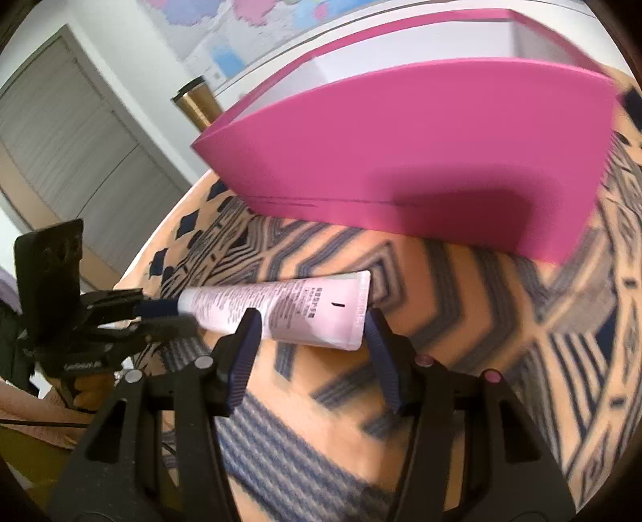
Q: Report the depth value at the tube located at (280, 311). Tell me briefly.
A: In this image, the depth of the tube located at (280, 311) is roughly 13.0 centimeters.
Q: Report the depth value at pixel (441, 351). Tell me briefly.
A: In this image, the depth of pixel (441, 351) is roughly 10.0 centimeters.
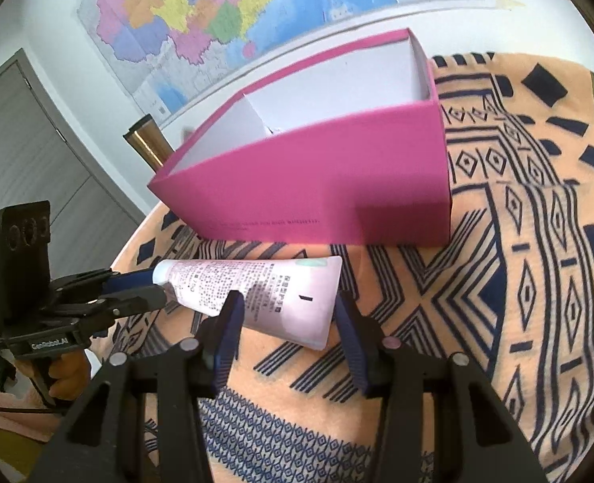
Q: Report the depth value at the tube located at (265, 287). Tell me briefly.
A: In this image, the depth of the tube located at (265, 287) is roughly 13.2 centimeters.
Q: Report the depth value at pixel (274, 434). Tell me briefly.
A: In this image, the depth of pixel (274, 434) is roughly 11.8 centimeters.
